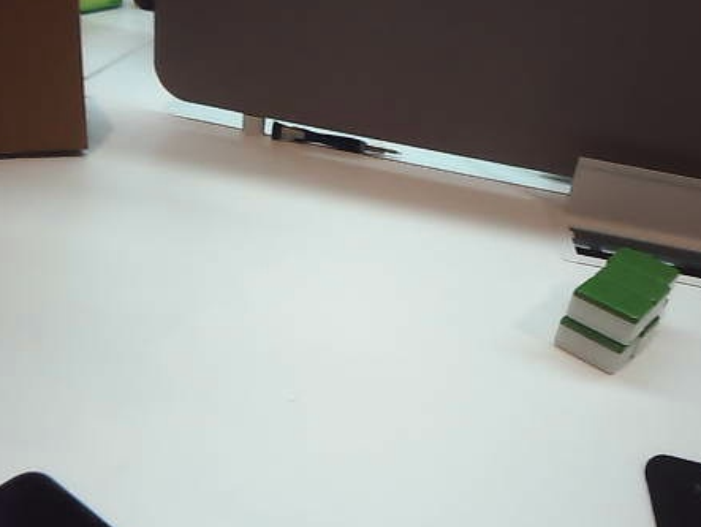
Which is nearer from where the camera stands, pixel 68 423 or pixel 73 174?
pixel 68 423

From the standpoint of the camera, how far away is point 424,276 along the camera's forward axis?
1.796 ft

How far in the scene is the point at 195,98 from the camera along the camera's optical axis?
0.748 metres

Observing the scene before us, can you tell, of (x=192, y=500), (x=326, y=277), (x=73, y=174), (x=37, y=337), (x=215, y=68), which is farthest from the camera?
(x=215, y=68)

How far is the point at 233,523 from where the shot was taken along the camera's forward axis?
0.317m

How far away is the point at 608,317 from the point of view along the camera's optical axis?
45.8 centimetres

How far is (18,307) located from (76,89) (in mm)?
246

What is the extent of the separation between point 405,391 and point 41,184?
35.3 cm

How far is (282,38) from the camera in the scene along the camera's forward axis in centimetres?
70.2

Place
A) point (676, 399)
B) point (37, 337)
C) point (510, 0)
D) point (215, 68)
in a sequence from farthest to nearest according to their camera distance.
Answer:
point (215, 68), point (510, 0), point (676, 399), point (37, 337)

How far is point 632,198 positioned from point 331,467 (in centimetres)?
46.7

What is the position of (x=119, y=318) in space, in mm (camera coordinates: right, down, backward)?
(-141, 34, -440)

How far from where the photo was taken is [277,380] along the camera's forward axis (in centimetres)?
40.9

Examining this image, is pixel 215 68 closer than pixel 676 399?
No

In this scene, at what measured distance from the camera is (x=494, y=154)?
0.724 meters

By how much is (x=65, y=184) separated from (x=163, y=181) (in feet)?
0.257

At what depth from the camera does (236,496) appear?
0.331 m

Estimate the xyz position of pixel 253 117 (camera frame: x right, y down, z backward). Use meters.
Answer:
(-0.100, -0.151, -0.753)

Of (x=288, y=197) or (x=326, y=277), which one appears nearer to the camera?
(x=326, y=277)

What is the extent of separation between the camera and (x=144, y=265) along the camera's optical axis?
1.640ft

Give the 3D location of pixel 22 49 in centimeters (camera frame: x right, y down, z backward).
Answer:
(-25.5, -16.6, -57.2)

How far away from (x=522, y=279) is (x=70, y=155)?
1.329 ft

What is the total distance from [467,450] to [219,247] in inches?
9.83
